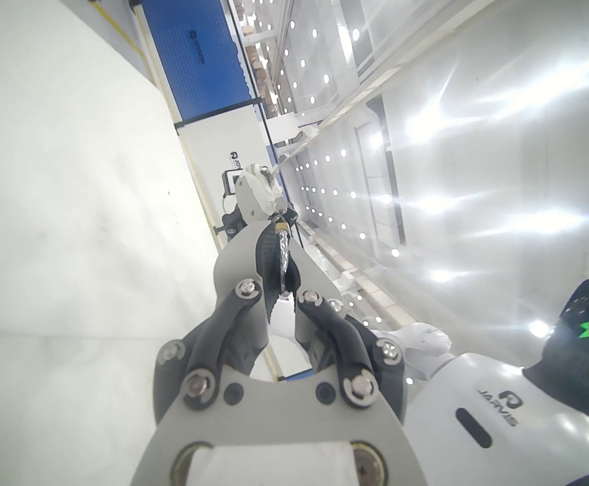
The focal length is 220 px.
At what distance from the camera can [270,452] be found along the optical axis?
4.7cm

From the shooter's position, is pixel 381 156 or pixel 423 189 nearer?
pixel 423 189

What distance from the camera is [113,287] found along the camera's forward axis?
230 mm

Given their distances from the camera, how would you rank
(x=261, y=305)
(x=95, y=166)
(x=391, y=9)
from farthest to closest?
(x=391, y=9) → (x=95, y=166) → (x=261, y=305)

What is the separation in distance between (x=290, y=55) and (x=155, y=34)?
4527 millimetres

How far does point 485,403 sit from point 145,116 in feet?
2.74

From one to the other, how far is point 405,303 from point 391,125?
14.078 feet

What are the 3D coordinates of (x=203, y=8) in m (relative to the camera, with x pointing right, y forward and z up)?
(-0.981, 2.399, 2.771)

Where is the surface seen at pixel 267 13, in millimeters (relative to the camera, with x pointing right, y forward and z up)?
(-448, 4951, 5521)

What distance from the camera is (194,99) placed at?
2669 mm

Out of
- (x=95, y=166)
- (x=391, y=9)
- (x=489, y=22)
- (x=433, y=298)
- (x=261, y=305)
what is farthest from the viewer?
(x=433, y=298)

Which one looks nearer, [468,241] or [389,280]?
[468,241]

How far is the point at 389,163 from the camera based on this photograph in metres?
4.83

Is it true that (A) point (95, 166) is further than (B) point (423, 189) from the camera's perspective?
No

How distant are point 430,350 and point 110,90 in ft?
2.69

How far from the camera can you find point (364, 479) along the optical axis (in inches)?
1.84

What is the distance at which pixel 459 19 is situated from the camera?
2795 mm

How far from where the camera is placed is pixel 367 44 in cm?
388.8

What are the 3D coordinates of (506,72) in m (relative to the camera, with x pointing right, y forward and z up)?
(3.115, 2.727, 2.404)

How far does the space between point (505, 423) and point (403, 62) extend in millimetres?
4905

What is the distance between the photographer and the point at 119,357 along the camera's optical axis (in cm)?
21.1

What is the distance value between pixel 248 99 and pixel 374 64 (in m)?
2.79

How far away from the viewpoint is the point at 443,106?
11.602ft
